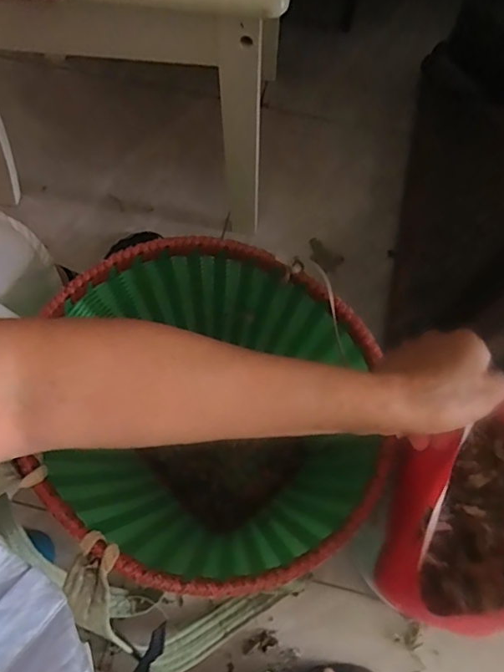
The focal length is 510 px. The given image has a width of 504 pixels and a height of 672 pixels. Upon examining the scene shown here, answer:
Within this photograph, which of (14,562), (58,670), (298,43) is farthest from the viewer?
(298,43)

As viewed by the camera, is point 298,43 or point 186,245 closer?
point 186,245

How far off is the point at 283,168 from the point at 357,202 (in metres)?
0.152

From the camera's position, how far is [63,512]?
0.408m

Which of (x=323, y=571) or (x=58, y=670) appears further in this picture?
(x=323, y=571)

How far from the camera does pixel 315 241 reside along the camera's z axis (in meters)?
0.876

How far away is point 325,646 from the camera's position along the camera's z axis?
663 mm

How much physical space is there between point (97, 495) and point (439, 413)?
1.156ft

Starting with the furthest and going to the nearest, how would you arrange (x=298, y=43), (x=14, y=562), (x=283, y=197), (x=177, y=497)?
(x=298, y=43) → (x=283, y=197) → (x=177, y=497) → (x=14, y=562)

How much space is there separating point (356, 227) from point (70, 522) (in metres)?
0.697

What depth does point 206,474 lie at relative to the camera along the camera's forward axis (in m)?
0.712

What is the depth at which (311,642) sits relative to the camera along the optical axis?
26.18 inches

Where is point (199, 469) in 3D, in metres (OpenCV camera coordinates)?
(-0.075, 0.190, 0.714)

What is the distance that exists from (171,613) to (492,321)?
2.017 feet

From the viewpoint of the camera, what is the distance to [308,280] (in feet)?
1.628

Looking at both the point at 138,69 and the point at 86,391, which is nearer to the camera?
the point at 86,391

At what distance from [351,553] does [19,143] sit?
908 mm

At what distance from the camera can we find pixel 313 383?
0.289m

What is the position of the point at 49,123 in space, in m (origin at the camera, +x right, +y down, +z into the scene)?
(-0.382, -0.400, 0.959)

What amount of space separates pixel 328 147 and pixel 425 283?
13.45 inches

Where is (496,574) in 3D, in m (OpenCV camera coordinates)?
(0.190, 0.186, 0.397)

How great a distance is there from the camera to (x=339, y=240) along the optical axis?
906mm

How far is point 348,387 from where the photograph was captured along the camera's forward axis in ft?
0.977
